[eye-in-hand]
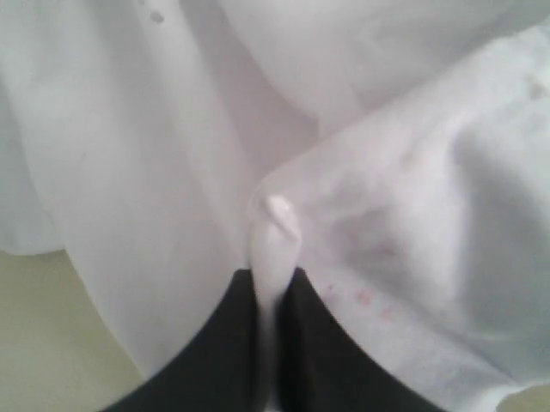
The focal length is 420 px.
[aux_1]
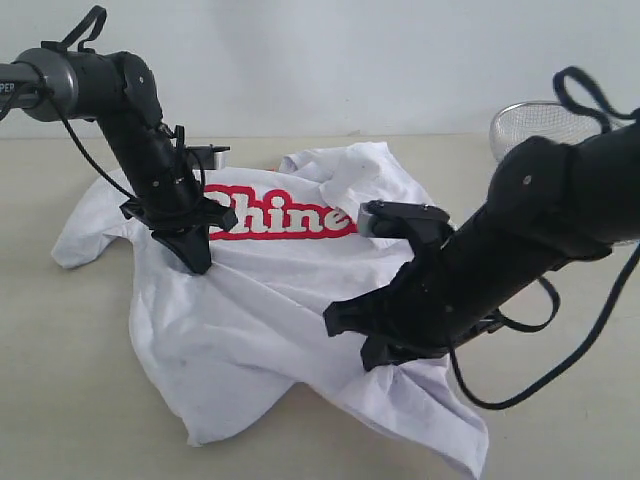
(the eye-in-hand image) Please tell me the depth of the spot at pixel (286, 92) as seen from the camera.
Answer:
roughly 17.1 cm
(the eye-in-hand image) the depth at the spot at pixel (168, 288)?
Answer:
roughly 19.2 cm
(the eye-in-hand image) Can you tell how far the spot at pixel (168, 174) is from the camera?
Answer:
roughly 19.2 cm
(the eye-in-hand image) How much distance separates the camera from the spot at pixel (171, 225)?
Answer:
roughly 19.3 cm
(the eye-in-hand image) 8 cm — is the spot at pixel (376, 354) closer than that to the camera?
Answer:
nope
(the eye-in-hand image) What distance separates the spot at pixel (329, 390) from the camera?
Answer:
roughly 6.5 cm
